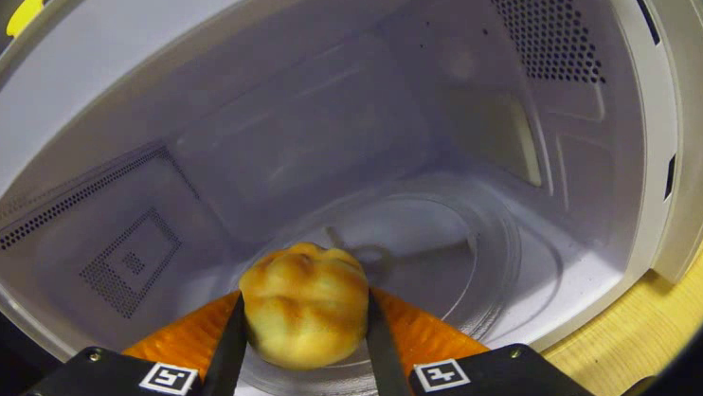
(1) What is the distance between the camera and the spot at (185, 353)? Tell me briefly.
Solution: It's about 3.1 inches away.
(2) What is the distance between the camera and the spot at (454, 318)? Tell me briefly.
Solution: It's about 5.8 inches away.
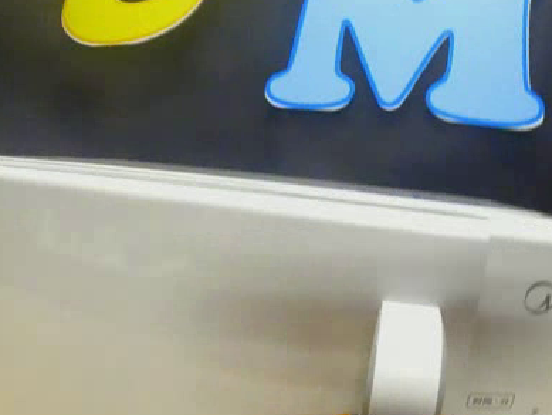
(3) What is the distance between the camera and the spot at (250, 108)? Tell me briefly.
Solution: It's about 22.7 inches away.
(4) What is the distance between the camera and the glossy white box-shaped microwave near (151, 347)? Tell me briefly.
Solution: It's about 6.0 inches away.
